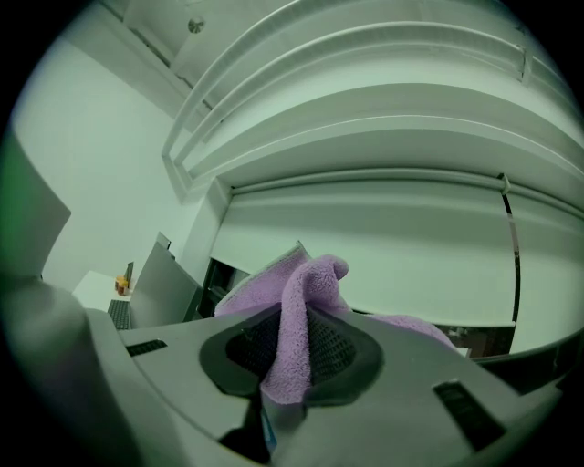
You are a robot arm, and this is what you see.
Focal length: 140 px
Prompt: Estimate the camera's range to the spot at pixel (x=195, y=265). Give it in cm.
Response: 97.3 cm.

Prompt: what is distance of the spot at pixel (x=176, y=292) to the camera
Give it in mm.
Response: 220 mm.

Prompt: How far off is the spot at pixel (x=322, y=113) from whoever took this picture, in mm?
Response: 574 mm.

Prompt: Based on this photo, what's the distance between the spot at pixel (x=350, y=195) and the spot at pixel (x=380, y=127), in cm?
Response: 32.4 cm.

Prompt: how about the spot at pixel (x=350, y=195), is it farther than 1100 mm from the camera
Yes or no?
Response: No.

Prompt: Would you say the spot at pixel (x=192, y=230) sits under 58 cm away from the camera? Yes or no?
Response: No.

